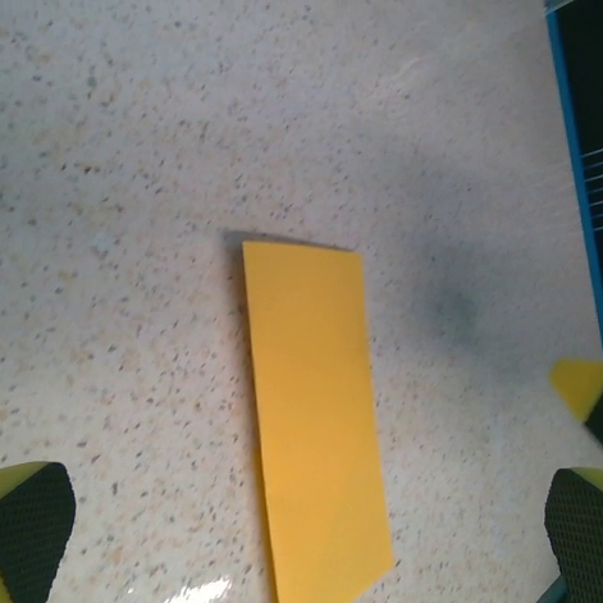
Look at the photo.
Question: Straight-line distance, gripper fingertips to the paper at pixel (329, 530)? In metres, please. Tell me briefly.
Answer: Right now, the paper at pixel (329, 530) is 0.192 metres from the gripper tips.

